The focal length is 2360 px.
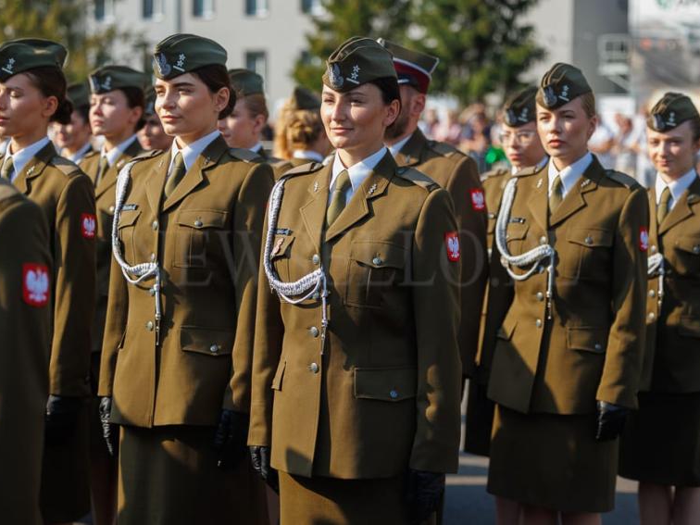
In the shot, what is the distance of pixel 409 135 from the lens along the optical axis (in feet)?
37.9

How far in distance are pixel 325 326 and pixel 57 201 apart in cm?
199

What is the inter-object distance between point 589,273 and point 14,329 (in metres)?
5.02

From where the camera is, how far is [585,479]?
9.80 metres

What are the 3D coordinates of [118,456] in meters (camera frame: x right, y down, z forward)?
(-0.88, 0.74, 9.03)

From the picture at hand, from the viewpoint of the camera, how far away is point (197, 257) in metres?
8.50

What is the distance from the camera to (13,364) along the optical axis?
198 inches

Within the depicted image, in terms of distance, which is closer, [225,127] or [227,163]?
[227,163]

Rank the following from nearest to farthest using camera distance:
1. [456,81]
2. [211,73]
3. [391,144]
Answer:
[211,73]
[391,144]
[456,81]

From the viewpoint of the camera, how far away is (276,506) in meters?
12.3

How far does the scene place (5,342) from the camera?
198 inches

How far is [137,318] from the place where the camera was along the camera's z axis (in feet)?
28.6

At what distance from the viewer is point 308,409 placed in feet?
25.0

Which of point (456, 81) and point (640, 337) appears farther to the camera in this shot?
point (456, 81)

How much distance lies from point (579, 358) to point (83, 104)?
17.2 feet

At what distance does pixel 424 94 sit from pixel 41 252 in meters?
6.36

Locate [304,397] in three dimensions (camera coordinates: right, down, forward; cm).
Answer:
(-15, 44, 764)

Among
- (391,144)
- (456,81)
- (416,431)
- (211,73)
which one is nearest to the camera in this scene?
(416,431)

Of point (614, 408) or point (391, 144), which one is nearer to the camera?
point (614, 408)

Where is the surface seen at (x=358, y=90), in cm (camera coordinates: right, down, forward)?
(3, -56, 769)

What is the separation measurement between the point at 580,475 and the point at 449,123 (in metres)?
34.0

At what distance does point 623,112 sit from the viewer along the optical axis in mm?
47676

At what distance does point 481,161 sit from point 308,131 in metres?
23.3
